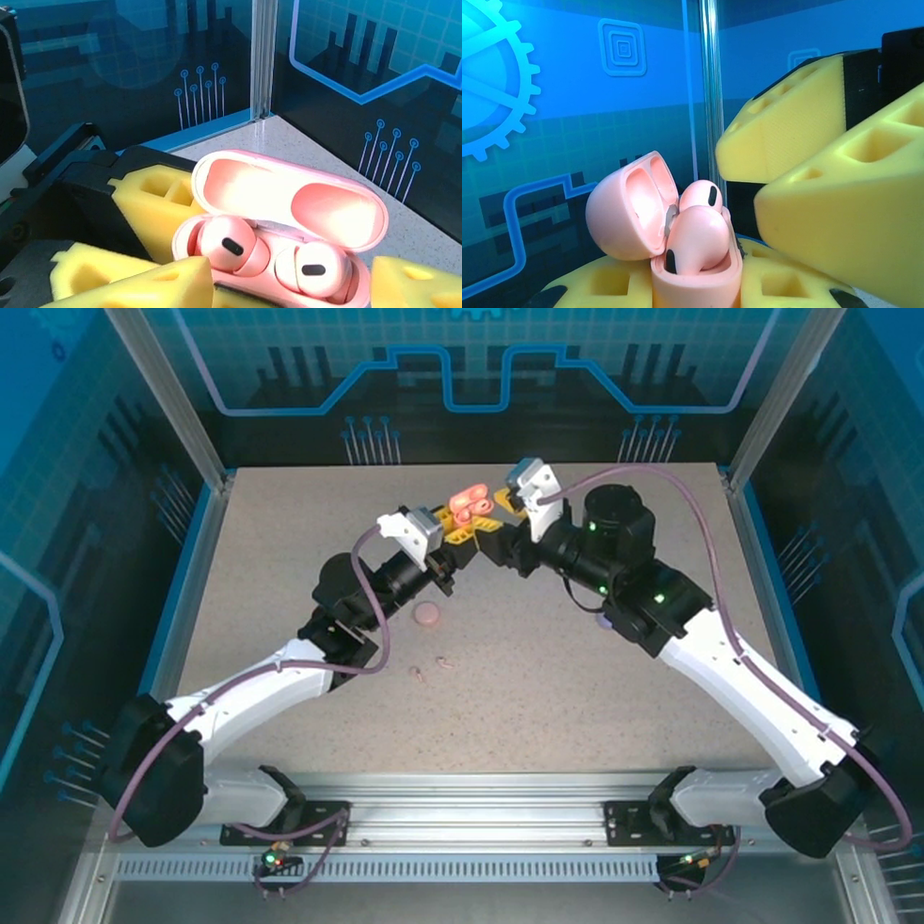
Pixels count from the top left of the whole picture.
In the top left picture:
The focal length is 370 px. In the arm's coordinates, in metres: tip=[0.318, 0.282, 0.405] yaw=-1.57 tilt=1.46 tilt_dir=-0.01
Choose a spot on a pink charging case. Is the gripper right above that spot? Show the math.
Pink charging case: at (293, 209)
Where the gripper would land: (286, 300)
Error right in the image ≈ 0.001 m
Error up in the image ≈ 0.022 m
Image right, in the arm's axes = (cos(yaw), sin(yaw)) = (cos(-1.57), sin(-1.57)) = (0.001, -1.000)
Image up, in the arm's axes = (-sin(yaw), cos(yaw)) = (1.000, 0.001)
Move = error right × image right + error up × image up = 0.001 × (0.001, -1.000) + 0.022 × (1.000, 0.001) = (0.022, -0.001) m
Goal = tip + move = (0.318, 0.282) + (0.022, -0.001) = (0.340, 0.281) m
Distance to move = √(0.022² + (-0.001)²) = 0.022 m
Lined up (within 0.02 m)? 0.022 ≥ 0.02, so no
